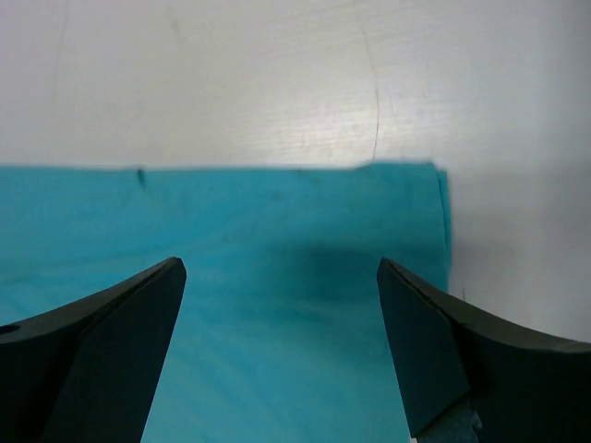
Is the point at [320, 430] more distant from the camera than 0.2 m? (yes/no)
yes
What depth would a depth sensor at the camera report for the point at [316, 405]? Report lengths in m. A rough figure will do. Leave out the unit.
0.26
Is the point at [526, 68] less than 0.094 m from the camera? (yes/no)
no
Kindly provide the distance between the point at [155, 78] and the point at [489, 429]. Report lengths in m. A rough figure will do. Leave out the unit.
0.27
Let me know the depth of the point at [271, 136]. Report lengths in m. A rough figure will do. Leave out the unit.
0.24
Give the depth of the point at [489, 429] relative to the camera. Report lengths in m. A rough figure will do. Leave out the unit.
0.07
Roughly how far is the point at [331, 28] from the point at [526, 68] in the actual scene? Report lengths in m. A rough figure will do. Leave out the unit.
0.11
What's the straight distance from the point at [320, 430] over to the point at [271, 136]? Report lengths in m. A rough figure will do. Leave out the unit.
0.21
